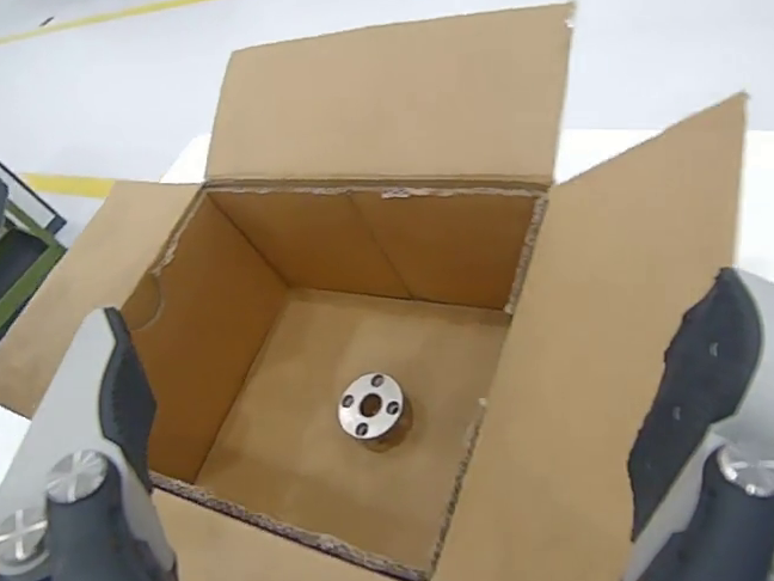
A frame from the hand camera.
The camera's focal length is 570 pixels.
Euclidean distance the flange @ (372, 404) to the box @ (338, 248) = 0.138 m
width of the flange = 0.056 m
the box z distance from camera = 0.502 m
